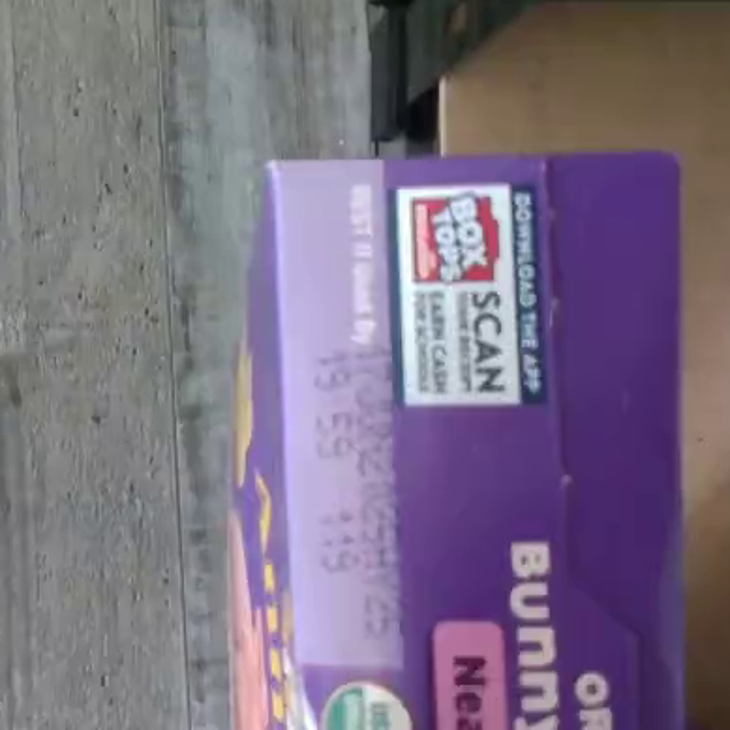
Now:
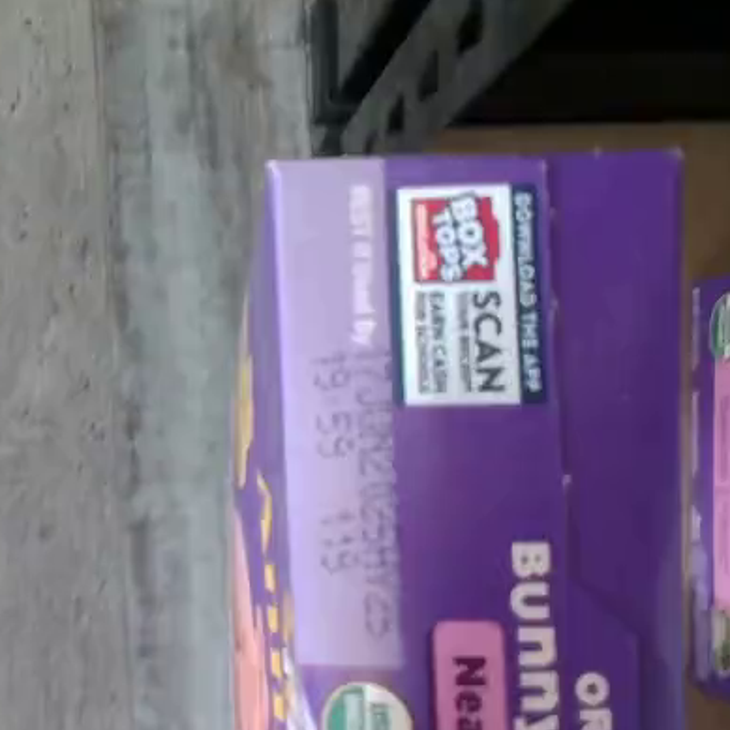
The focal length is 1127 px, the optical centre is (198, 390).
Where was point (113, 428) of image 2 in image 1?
[167, 313]
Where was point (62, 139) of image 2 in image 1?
[117, 13]
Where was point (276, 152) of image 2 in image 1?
[335, 32]
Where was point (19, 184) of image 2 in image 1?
[72, 59]
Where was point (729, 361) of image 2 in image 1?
out of view
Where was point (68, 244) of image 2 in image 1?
[122, 123]
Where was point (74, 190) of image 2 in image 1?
[128, 66]
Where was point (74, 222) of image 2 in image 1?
[128, 99]
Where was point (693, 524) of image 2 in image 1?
out of view
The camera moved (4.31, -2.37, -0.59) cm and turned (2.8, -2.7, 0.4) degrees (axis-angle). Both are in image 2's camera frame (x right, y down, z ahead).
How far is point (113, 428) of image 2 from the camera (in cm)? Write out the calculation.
Match in image 1: (167, 313)
Lens distortion: small
Without the rotation = (167, 313) rotated by (-2.8, 2.7, -0.4) degrees = (220, 368)
Parallax in x = 220 - 113 = 107 px
Pixels from centre = 220 - 198 = 22 px
Depth = (focal length * move right - pixels from centre * move ahead) / parallax = (1127 * 4.31 - 22 * (-0.59)) / 107 = (4857.37 - (-12.98)) / 107 = 4870.35 / 107 = 45.5 cm
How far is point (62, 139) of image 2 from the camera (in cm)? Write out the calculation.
Match in image 1: (117, 13)
Lens distortion: small
Without the rotation = (117, 13) rotated by (-2.8, 2.7, -0.4) degrees = (169, 74)
Parallax in x = 169 - 62 = 107 px
Pixels from centre = 169 - 198 = -29 px
Depth = (focal length * move right - pixels from centre * move ahead) / parallax = (1127 * 4.31 - (-29) * (-0.59)) / 107 = (4857.37 - 17.11) / 107 = 4840.26 / 107 = 45.2 cm
